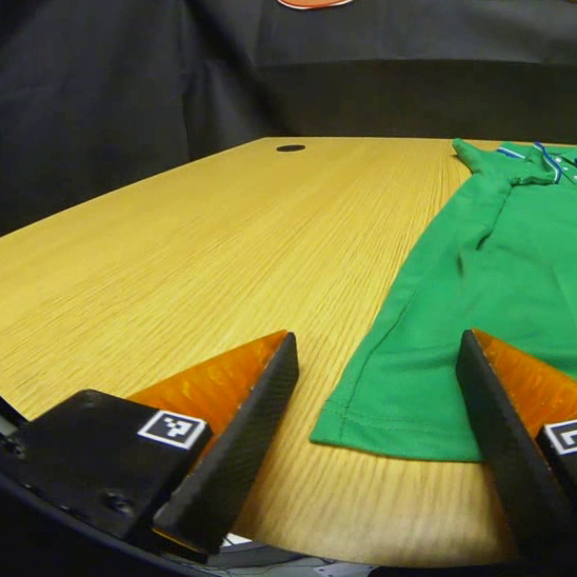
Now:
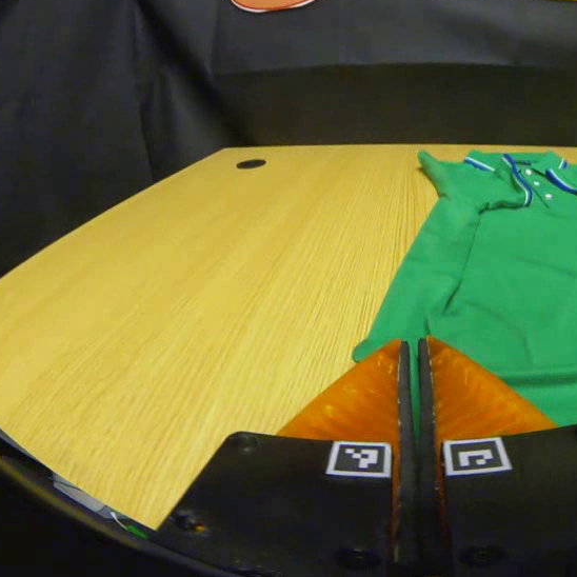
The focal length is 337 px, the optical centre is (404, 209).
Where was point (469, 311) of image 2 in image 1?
[499, 253]
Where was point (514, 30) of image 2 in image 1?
[543, 30]
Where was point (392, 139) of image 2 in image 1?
[427, 133]
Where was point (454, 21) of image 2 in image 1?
[487, 21]
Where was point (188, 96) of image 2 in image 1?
[231, 87]
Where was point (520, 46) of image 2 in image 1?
[549, 46]
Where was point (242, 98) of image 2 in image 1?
[284, 90]
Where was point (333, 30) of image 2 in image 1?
[373, 28]
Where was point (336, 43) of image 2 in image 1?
[376, 41]
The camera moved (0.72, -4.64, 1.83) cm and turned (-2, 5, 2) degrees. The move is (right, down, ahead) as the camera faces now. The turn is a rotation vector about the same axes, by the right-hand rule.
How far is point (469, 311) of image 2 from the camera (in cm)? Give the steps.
Same point in image 1: (499, 253)
Lens distortion: too large to triangulate
Depth ≈ 20.1 cm
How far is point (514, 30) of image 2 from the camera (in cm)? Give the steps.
Same point in image 1: (543, 30)
Lens distortion: too large to triangulate
Depth ≈ 53.2 cm
